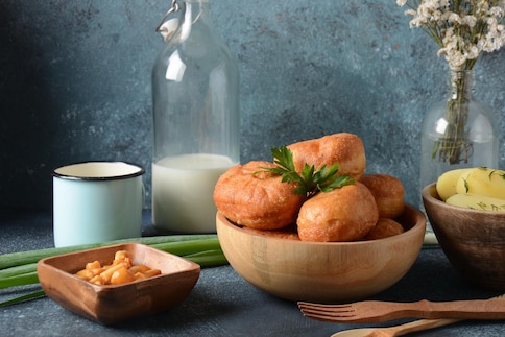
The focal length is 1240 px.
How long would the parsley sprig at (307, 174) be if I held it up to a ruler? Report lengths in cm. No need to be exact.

8 centimetres

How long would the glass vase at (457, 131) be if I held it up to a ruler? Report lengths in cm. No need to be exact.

16 centimetres

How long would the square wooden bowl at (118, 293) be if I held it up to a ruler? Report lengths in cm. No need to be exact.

14 centimetres

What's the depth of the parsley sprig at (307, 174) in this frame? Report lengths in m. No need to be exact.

1.16 metres

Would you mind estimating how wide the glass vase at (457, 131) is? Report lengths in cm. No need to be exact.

9 centimetres

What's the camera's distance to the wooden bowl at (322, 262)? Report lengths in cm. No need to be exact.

110 centimetres

